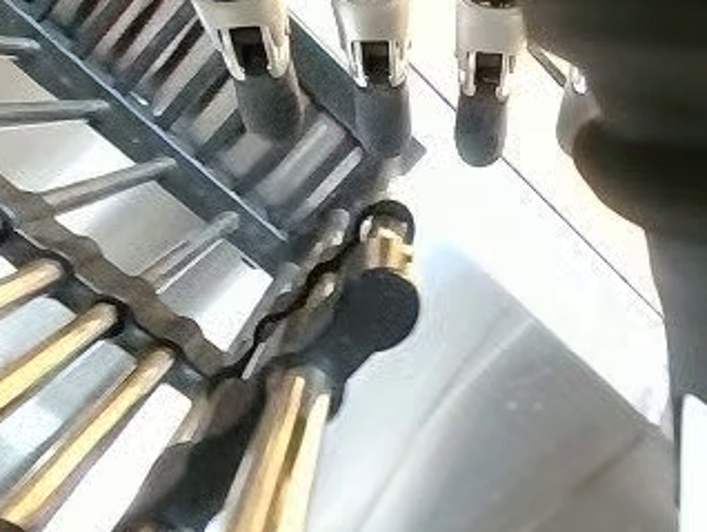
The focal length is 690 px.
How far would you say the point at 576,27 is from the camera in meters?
0.059

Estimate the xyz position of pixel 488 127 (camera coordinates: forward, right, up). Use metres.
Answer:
(0.175, 0.034, 0.035)

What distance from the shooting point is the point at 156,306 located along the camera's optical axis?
0.773ft

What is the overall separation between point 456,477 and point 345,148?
22.9cm

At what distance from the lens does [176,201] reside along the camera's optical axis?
39.1cm

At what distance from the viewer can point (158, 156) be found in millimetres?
389

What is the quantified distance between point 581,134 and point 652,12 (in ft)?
0.056

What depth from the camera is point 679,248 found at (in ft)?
0.204

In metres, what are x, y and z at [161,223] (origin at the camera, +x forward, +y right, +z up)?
(0.381, -0.100, 0.022)

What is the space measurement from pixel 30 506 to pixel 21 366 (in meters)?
0.042

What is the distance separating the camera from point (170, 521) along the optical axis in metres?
0.136

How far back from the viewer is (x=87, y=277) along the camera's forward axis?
0.220 metres

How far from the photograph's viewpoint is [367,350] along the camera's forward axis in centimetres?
13.1

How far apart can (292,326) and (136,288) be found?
0.104 meters

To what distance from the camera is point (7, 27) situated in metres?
0.374

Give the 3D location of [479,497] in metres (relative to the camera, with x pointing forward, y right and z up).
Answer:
(0.457, 0.085, -0.155)
